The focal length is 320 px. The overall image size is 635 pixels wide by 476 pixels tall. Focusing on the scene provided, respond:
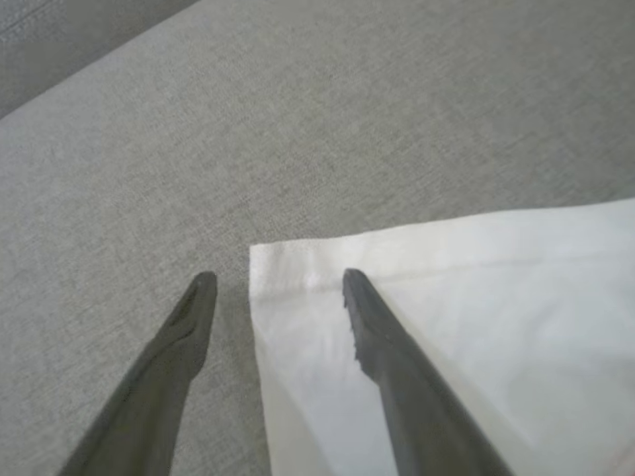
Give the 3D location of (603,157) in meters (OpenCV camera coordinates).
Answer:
(0.098, -0.027, 0.119)

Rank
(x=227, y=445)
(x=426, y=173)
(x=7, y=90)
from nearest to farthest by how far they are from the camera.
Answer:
(x=227, y=445) → (x=426, y=173) → (x=7, y=90)

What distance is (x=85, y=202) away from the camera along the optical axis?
0.12m

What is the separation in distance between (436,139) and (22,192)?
0.17m

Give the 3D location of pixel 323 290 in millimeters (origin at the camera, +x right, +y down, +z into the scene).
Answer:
(2, 17, 104)

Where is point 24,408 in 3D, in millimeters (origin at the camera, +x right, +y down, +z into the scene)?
(-101, 59, 95)

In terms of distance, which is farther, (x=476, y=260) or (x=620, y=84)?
(x=620, y=84)

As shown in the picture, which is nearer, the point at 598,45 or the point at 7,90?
the point at 598,45

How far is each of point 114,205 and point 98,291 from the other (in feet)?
0.11

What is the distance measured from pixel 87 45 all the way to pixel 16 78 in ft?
0.20

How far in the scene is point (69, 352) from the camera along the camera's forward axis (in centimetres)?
10.0

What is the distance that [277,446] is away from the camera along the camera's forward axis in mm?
91

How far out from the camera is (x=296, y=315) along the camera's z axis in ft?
0.33

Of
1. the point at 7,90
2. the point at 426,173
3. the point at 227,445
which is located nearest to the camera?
the point at 227,445

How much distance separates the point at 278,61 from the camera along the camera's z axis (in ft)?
0.46

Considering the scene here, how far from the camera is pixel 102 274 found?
109 mm

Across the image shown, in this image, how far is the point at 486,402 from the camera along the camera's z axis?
0.09 meters

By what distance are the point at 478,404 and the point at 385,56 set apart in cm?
12.9

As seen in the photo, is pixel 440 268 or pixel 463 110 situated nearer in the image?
pixel 440 268

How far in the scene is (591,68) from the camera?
131 mm

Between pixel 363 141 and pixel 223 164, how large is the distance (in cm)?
5.3

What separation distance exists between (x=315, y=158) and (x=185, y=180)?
5.0 cm

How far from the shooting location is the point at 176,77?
0.14 m
